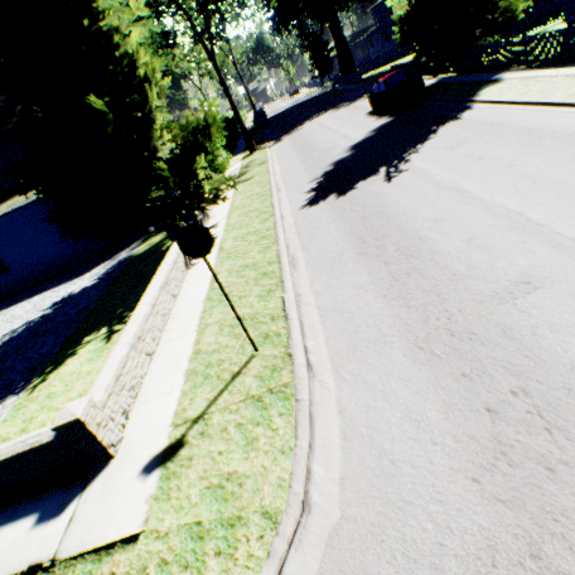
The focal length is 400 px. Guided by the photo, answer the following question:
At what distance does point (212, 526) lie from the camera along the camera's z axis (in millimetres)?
4168

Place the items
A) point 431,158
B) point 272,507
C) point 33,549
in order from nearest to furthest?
1. point 272,507
2. point 33,549
3. point 431,158

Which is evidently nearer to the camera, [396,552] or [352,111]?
[396,552]

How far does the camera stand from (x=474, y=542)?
3136 mm

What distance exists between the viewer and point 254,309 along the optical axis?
8.00 metres

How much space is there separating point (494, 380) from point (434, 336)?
1.12m

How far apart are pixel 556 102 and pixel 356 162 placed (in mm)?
6565

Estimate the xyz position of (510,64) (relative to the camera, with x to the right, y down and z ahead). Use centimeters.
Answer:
(1058, -1057, 1879)

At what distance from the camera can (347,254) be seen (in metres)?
8.71

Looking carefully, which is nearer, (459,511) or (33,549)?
(459,511)

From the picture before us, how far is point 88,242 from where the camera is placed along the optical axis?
1988 cm

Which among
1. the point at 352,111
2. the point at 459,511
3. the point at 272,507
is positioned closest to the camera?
the point at 459,511

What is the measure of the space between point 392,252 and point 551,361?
400 centimetres

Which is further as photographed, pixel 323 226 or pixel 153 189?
pixel 153 189

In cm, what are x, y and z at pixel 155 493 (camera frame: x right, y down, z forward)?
(-157, 246, 489)

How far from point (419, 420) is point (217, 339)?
4.25 metres

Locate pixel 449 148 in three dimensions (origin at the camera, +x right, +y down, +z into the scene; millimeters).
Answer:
(4983, -4277, 12214)

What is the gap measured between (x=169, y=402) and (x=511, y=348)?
16.2 feet

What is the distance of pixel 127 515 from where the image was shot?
15.7ft

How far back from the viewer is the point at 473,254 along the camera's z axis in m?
6.67

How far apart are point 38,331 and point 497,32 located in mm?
24662

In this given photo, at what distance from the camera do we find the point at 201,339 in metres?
7.82

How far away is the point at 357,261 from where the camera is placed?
8206mm
